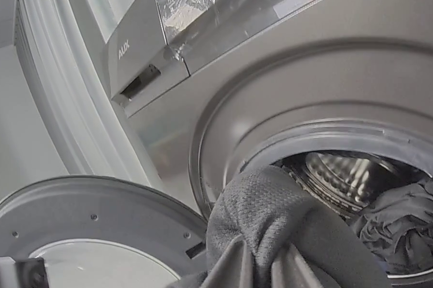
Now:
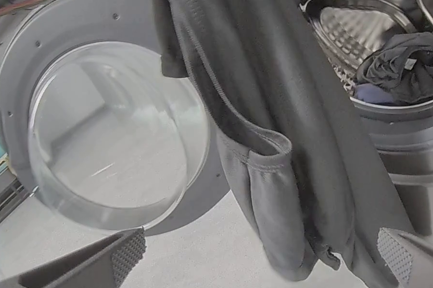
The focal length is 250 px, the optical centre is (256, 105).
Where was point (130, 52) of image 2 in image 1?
[113, 251]
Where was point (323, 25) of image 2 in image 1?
[309, 169]
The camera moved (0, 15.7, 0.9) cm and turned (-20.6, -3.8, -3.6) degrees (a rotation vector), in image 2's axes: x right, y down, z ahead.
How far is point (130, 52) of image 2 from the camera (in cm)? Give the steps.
In image 1: (113, 251)
Lens distortion: too large to triangulate
Depth by eye ≈ 34.5 cm
